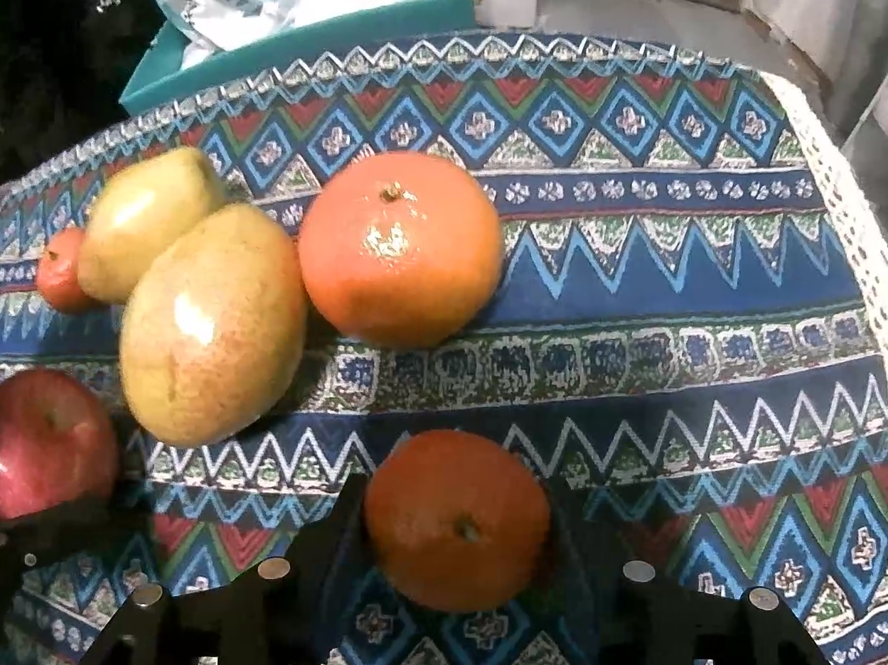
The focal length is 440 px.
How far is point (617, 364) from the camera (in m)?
0.148
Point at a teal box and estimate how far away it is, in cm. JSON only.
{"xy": [156, 83], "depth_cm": 26.3}
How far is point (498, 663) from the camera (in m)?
0.118
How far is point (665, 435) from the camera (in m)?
0.135
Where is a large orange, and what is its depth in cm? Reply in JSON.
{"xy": [456, 516], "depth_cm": 8.7}
